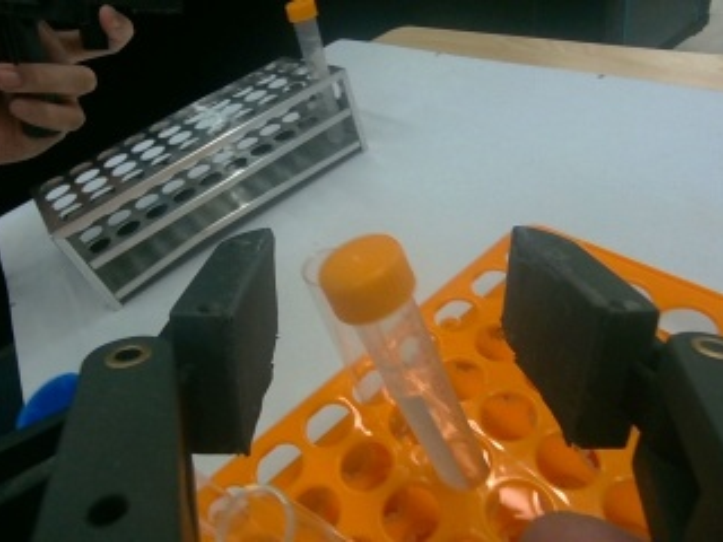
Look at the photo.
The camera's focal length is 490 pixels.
I want to know how far the orange-capped tube located at (398, 348) is from the camera.
(A) 5in (B) 3in (C) 1in (D) 8in
A
How far away from the viewer does point (283, 114) sit?
(A) 15in (B) 58in (C) 115in (D) 30in
A
How far off is point (674, 362) from point (319, 398)?
(A) 6in (B) 9in
A
camera to point (319, 398) distance pls
(A) 7in (B) 26in (C) 14in
A
Which is closer: point (263, 330), point (674, 362)?
(A) point (263, 330) (B) point (674, 362)
B
How far away from the viewer does point (414, 346) sit?
(A) 19in (B) 12in (C) 7in (D) 5in
D
depth of point (120, 371)
(A) 2in (B) 4in (C) 6in (D) 3in
D
How far is the orange-capped tube located at (398, 348) located from point (283, 114)?
(A) 12in (B) 17in (C) 25in (D) 37in
A
